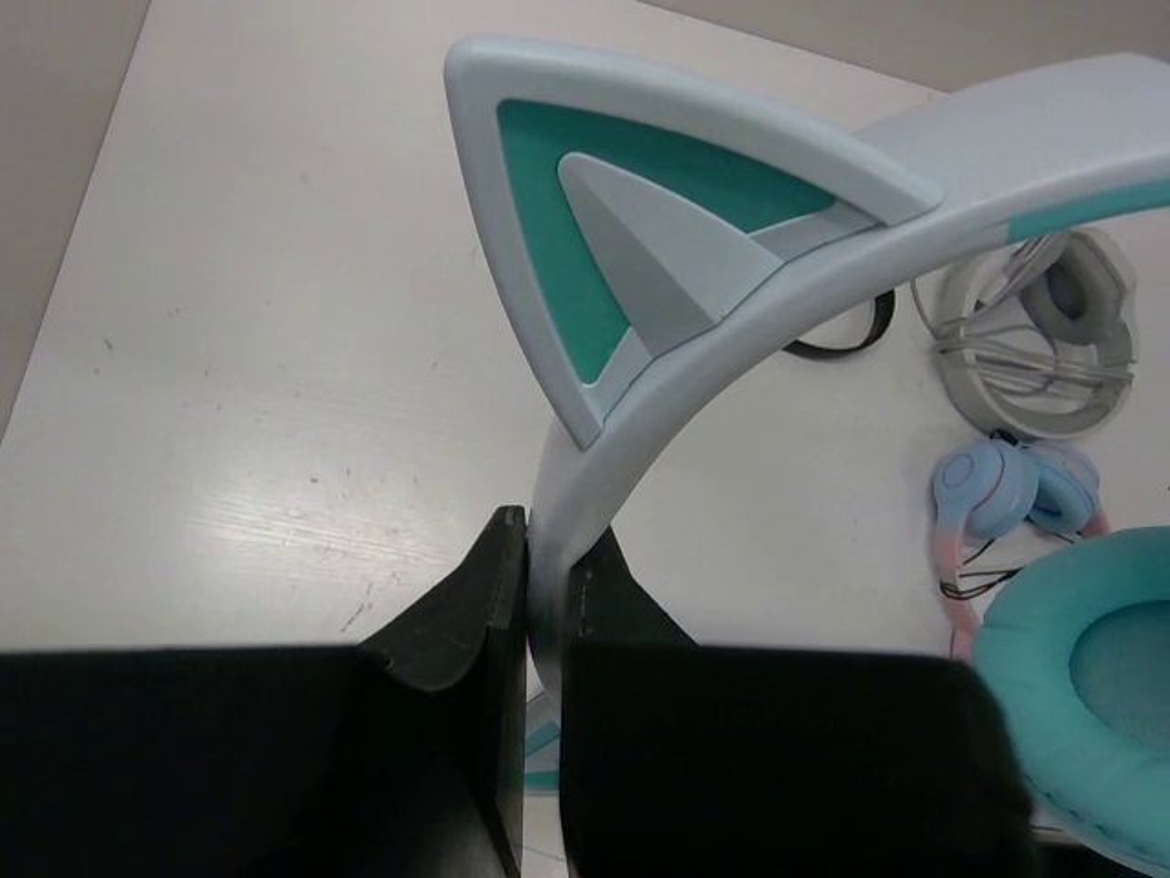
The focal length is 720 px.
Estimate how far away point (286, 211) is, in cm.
59.2
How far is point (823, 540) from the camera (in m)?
0.63
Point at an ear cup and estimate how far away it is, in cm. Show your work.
Pixel: (1070, 302)
Opposite edges: (1047, 336), (1108, 265)
Size in the image = √((1108 - 1047)² + (336 - 265)²) = 94 px
Real size ≈ 8.8 cm
Distance from the camera = focal length · real size / size in the image = 720 · 8.8 / 94 = 67.4 cm
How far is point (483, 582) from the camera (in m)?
0.10
